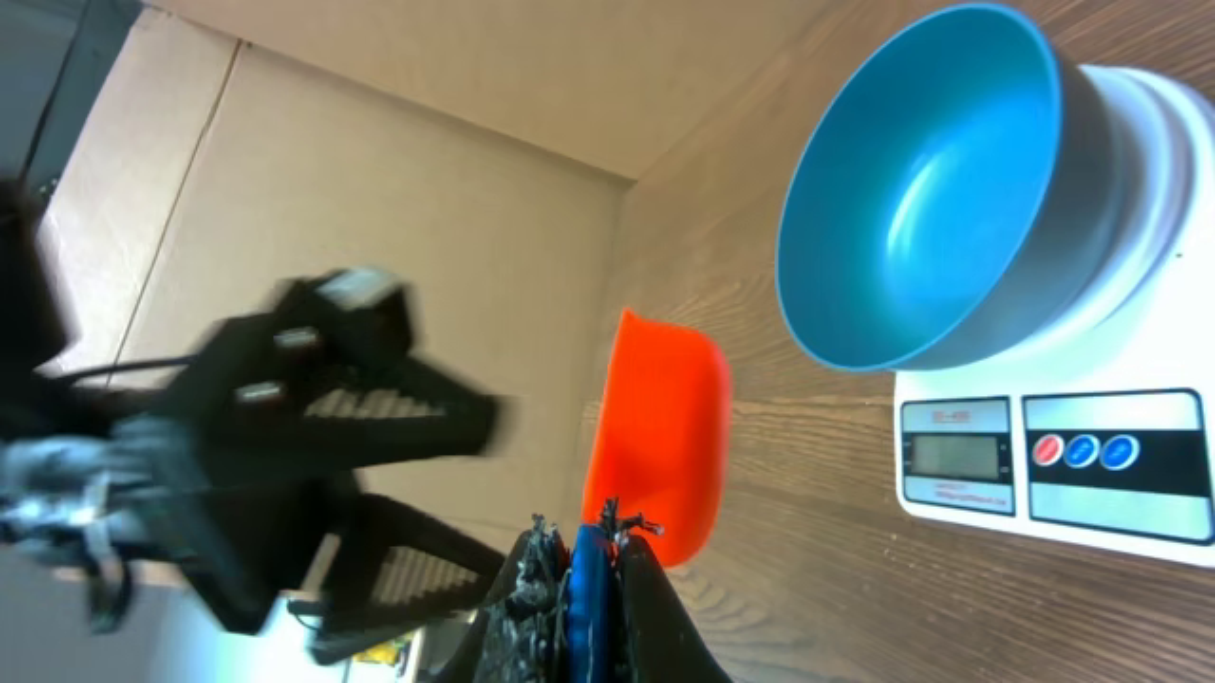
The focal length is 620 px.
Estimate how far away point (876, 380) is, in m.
0.406
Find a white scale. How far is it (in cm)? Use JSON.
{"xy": [1052, 444], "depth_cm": 26.9}
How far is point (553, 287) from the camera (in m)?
1.023
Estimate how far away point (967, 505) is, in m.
0.305
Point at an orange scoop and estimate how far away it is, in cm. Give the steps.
Location: (665, 414)
Edge pixels: (647, 518), (686, 328)
Size in pixels = √((686 − 647)² + (518 − 328)²) = 194 px
Actual size ≈ 4.5 cm
Distance = focal length × actual size ÷ size in pixels = 620 × 4.5 ÷ 194 = 14.4 cm
